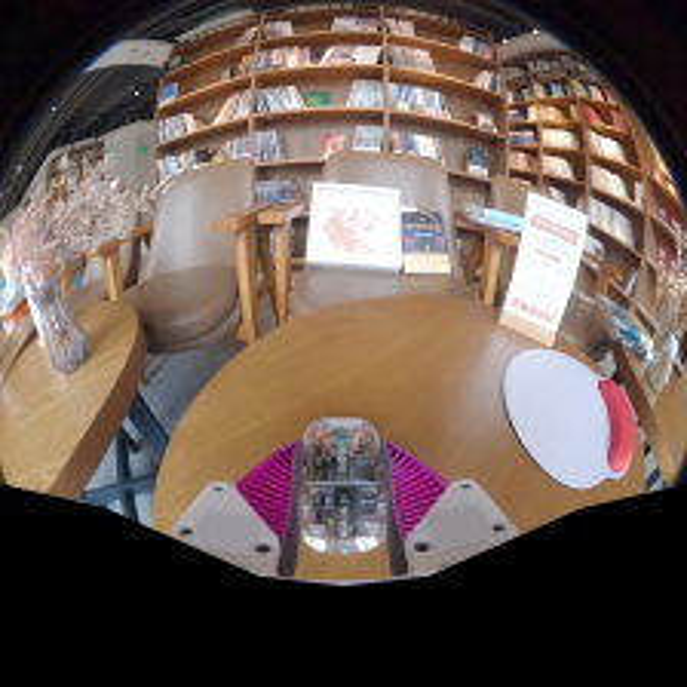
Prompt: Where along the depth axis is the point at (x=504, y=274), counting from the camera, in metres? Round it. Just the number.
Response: 0.88

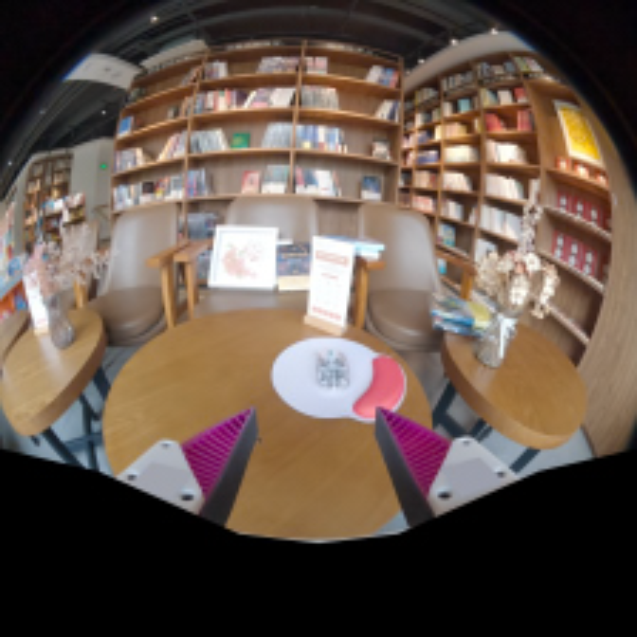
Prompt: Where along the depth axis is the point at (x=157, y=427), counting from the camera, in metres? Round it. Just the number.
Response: 0.30

